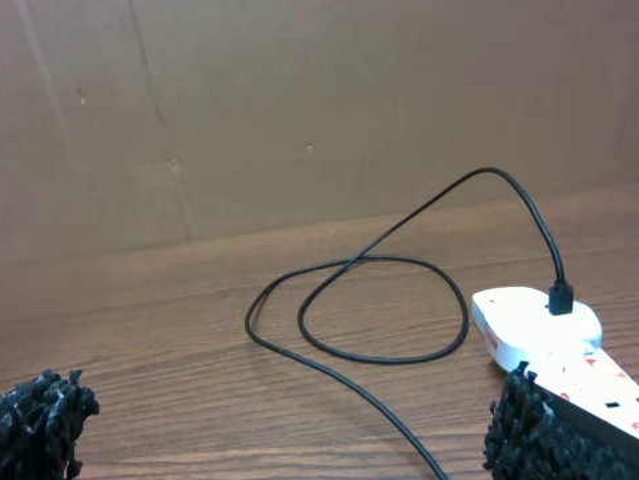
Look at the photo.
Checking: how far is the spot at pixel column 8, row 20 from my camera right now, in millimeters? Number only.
509
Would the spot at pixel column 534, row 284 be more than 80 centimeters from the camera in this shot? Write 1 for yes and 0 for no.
0
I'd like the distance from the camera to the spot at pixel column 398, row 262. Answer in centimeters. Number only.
50.9
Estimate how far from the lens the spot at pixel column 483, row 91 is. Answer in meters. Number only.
0.584
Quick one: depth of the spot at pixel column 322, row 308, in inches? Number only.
17.5
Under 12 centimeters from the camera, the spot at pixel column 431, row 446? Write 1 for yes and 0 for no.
0
